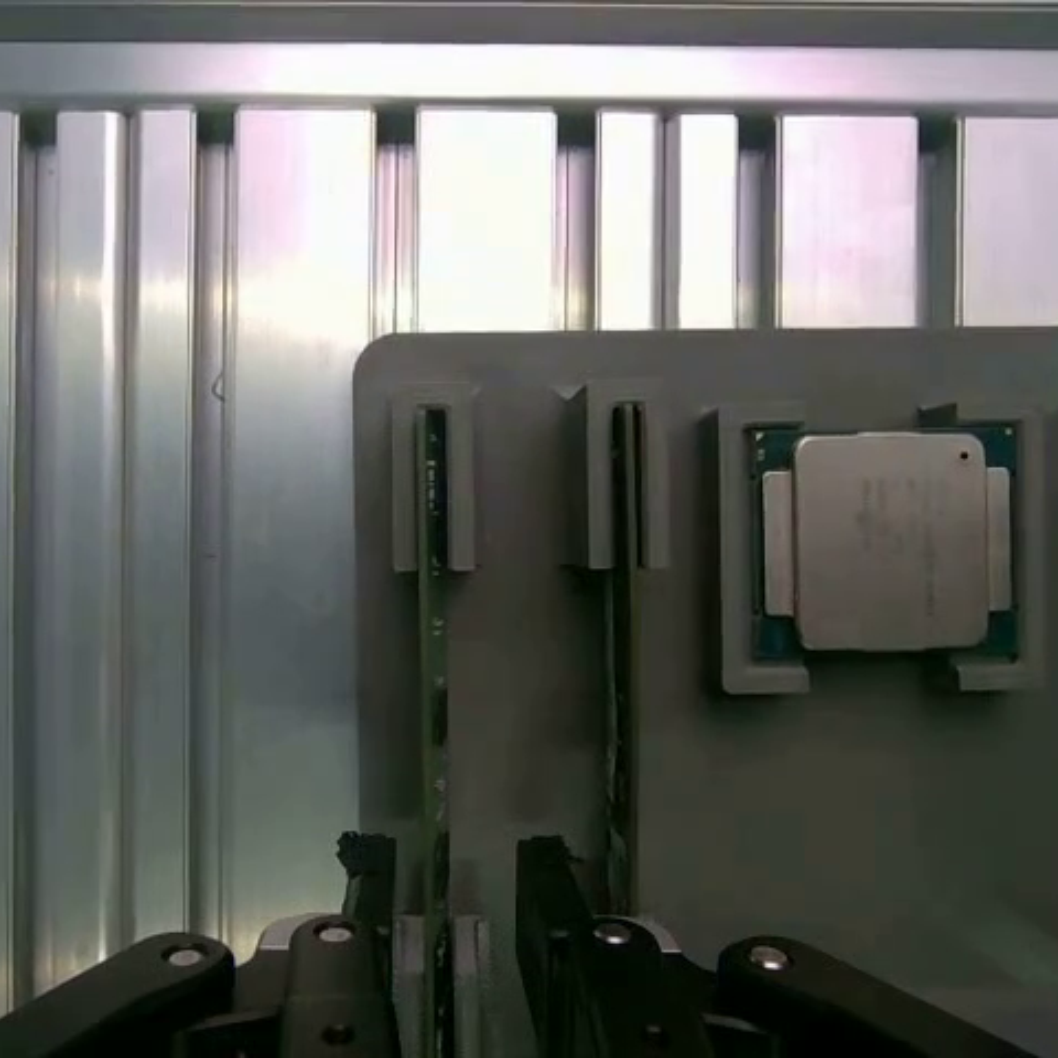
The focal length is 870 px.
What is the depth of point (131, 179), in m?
0.191
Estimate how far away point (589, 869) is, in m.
0.182
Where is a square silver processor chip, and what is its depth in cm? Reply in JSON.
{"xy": [889, 505], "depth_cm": 16.9}
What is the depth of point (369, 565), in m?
0.186
